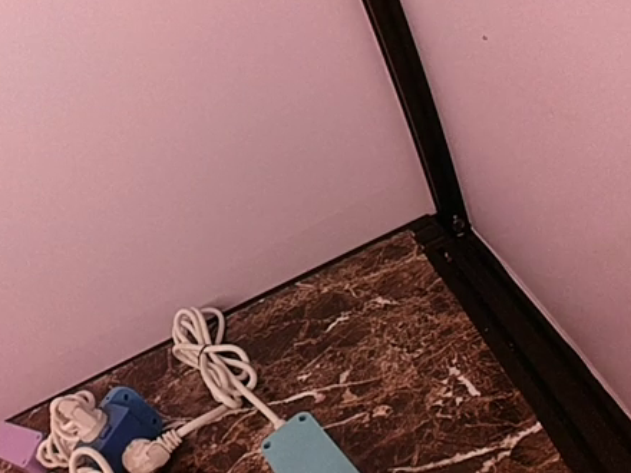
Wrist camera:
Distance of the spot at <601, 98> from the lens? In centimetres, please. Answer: It's about 21.5 centimeters away.
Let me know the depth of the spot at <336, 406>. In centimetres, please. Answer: The camera is 40.4 centimeters from the spot at <336, 406>.
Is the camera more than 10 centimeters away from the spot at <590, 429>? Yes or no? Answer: Yes
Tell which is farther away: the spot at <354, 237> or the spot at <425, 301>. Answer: The spot at <354, 237>, it's more distant.
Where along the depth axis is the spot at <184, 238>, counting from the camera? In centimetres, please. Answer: That's 55.1 centimeters.
